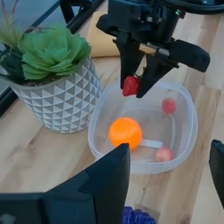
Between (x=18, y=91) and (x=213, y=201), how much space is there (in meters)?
0.329

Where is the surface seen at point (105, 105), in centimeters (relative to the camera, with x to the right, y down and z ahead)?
(-1.1, -1.1, 41.1)

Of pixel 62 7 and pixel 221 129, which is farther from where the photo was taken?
pixel 62 7

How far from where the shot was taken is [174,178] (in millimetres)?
326

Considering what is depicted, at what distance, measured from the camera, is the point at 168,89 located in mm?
393

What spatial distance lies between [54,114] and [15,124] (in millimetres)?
133

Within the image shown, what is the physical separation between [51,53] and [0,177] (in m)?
0.230

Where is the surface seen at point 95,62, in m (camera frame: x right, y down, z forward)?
(-0.036, -0.116, 0.519)

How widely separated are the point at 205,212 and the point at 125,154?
266 mm

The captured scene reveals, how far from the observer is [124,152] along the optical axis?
92 mm

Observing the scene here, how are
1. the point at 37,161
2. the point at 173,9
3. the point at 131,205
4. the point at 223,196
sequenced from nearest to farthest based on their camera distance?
the point at 223,196
the point at 173,9
the point at 131,205
the point at 37,161

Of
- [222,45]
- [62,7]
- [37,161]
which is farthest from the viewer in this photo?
[62,7]

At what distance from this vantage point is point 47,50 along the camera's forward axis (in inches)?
12.48

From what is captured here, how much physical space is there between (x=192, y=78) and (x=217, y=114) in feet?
0.336

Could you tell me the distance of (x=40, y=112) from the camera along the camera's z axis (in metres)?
0.364

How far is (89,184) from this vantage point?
66 millimetres

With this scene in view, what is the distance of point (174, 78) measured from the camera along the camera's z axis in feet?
1.463

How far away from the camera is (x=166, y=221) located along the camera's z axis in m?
0.294

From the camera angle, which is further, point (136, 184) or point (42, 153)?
point (42, 153)

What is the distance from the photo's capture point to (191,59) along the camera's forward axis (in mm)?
256

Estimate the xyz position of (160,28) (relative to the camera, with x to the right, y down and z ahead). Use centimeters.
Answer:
(6.6, -11.5, 28.7)

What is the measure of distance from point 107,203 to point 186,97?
0.321 m

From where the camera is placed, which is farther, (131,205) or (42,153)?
(42,153)
